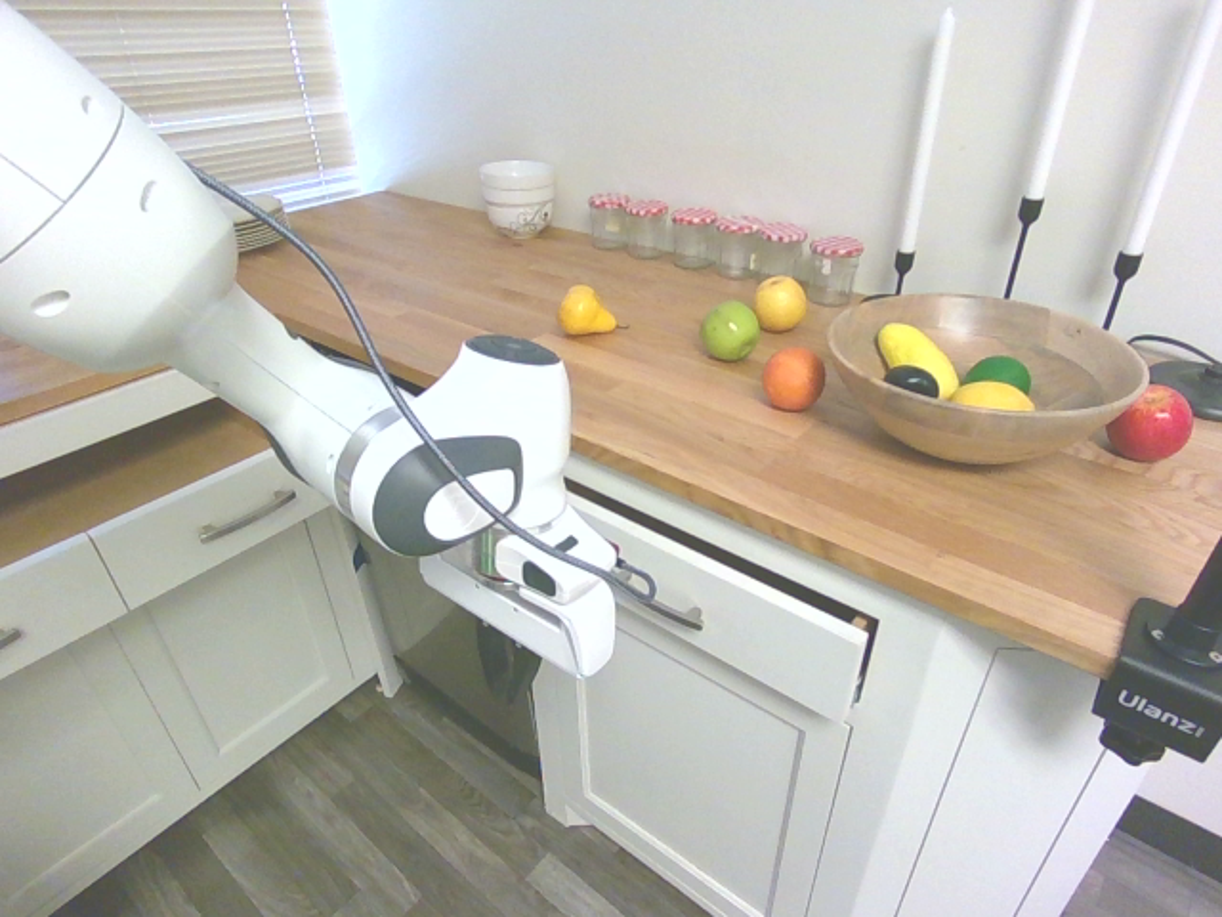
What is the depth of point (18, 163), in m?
0.257
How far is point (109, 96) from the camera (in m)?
0.290
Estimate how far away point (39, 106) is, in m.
0.260
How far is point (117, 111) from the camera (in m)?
0.289
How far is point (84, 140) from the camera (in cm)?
27.2
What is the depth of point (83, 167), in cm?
27.2
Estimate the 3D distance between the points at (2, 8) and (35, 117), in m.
0.041
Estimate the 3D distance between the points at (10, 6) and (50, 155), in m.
0.057
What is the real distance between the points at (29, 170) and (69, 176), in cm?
1.2
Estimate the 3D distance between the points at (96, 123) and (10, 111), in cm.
2.9
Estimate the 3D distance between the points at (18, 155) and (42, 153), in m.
0.007
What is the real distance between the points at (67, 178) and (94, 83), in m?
0.046
